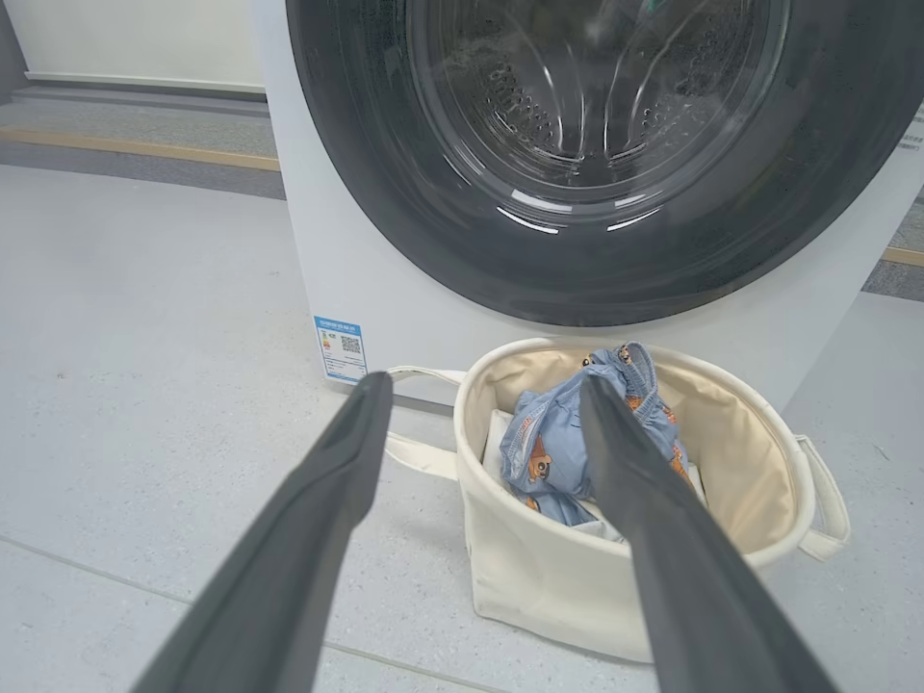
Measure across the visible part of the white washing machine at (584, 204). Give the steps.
Real size ≈ 60.1 cm
Edges: (289, 204), (910, 204)
Size in the image = 910 − 289 = 621 px
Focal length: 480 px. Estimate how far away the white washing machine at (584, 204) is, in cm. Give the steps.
Distance from the camera = focal length × real size / size in the image = 480 × 60.1 / 621 = 46.5 cm
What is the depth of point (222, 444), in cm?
66.1
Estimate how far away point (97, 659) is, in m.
0.444
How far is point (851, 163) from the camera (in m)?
0.351
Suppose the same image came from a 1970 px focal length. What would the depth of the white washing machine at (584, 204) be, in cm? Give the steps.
Distance from the camera = focal length × real size / size in the image = 1970 × 60.1 / 621 = 190.7 cm
